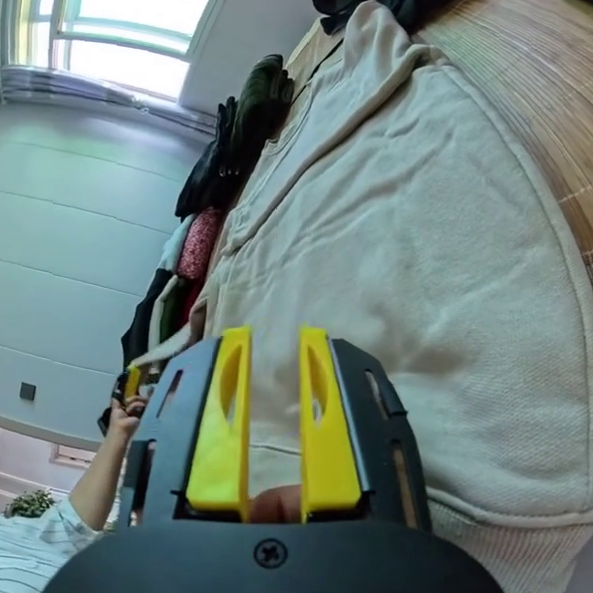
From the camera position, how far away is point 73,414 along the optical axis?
1.344 metres

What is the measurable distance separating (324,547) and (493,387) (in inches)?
3.99

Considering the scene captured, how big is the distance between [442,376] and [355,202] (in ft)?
0.598

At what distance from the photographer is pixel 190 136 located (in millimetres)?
2489

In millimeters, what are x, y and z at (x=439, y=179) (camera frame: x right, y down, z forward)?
(99, -84, 174)

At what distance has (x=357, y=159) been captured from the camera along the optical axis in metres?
0.278

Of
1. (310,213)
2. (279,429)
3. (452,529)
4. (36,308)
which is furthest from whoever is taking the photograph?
(36,308)

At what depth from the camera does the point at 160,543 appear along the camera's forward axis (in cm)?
3.6

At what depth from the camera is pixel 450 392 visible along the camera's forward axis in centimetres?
11.8

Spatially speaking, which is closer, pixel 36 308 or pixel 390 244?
pixel 390 244

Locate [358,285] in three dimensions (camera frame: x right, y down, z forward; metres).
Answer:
(0.048, -0.009, 0.215)

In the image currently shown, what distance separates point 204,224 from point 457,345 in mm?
1195

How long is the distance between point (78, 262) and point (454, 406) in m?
2.299

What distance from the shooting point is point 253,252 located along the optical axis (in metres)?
0.459

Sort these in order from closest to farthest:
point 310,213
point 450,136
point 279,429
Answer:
point 450,136, point 279,429, point 310,213

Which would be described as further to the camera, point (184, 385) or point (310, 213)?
point (310, 213)

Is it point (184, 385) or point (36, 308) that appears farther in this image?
point (36, 308)

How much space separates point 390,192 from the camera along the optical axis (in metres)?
0.218

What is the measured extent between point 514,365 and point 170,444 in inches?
5.20

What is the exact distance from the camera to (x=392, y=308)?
0.578 ft

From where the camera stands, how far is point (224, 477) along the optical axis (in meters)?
0.057

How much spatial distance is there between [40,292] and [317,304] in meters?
2.160

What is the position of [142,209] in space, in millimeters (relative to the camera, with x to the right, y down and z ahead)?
(-1262, -762, 2070)
